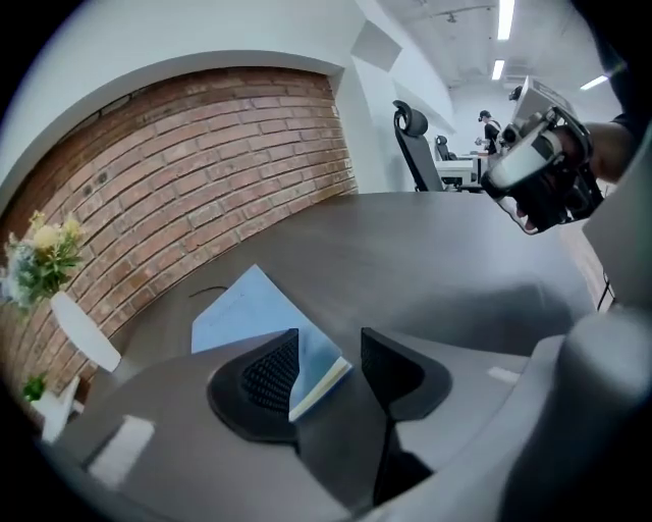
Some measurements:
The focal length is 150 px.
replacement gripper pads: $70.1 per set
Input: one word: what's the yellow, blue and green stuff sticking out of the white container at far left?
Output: Flowers
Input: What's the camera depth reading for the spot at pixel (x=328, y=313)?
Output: Roughly 6.7 in from the viewpoint.
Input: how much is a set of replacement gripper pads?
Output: A set costs $70.1.
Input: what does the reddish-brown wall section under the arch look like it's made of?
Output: It looks like it's made of brick.
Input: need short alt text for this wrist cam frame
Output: Gripper over a grey table in an office
